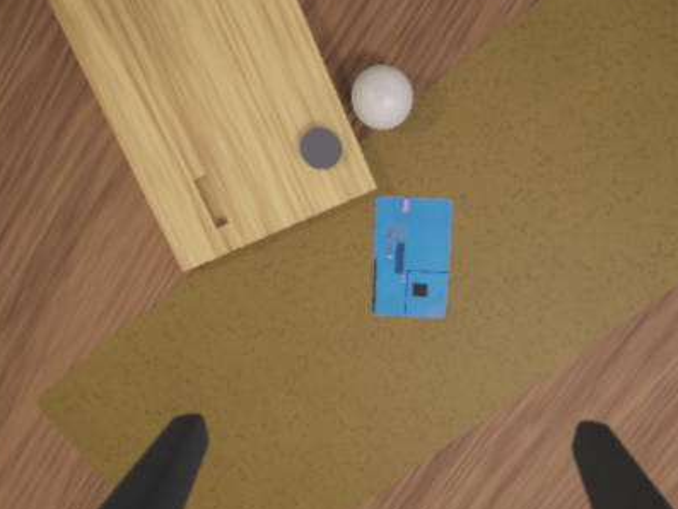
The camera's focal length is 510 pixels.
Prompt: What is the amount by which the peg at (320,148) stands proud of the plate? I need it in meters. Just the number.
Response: 0.008

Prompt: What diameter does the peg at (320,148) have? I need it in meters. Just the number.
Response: 0.027

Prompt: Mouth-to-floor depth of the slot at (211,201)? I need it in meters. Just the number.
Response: 0.010

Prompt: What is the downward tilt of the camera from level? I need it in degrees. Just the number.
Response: 80

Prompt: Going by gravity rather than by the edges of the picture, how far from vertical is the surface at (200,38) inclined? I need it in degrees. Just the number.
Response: 90

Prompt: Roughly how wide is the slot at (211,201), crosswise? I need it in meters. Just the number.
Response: 0.010

